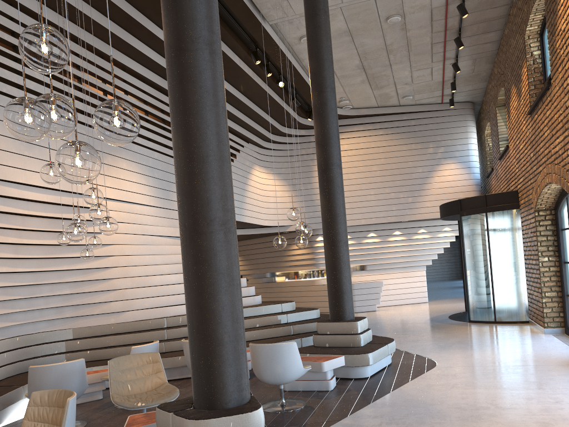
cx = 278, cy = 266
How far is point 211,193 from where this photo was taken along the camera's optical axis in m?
3.09

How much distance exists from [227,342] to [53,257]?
5.02m

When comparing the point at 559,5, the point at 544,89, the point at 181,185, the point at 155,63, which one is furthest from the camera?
the point at 155,63

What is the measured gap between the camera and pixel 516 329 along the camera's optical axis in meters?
9.46

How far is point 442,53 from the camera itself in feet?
36.6

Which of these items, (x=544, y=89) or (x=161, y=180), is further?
(x=161, y=180)

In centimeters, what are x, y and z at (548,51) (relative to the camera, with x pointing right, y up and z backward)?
(443, 354, -806)

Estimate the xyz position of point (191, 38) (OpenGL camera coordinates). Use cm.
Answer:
(-55, 143, -308)

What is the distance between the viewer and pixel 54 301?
7310 mm

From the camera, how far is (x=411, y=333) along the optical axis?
396 inches

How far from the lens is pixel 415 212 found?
15.0 m

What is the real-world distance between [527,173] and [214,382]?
27.0 feet

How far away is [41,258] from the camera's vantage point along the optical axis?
23.0 ft

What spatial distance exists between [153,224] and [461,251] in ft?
27.4

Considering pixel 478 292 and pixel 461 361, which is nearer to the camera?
pixel 461 361

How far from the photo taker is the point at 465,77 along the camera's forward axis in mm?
12824

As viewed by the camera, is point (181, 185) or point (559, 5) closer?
point (181, 185)

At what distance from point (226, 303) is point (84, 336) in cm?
533

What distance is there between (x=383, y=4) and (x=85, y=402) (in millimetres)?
8235

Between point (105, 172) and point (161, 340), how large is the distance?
9.21 feet

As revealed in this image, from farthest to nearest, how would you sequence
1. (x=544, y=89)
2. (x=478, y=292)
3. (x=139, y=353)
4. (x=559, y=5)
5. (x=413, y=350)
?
(x=478, y=292) → (x=413, y=350) → (x=544, y=89) → (x=559, y=5) → (x=139, y=353)

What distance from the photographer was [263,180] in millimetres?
14797

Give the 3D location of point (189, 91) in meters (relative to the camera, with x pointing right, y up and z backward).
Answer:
(-0.56, 1.10, -3.08)
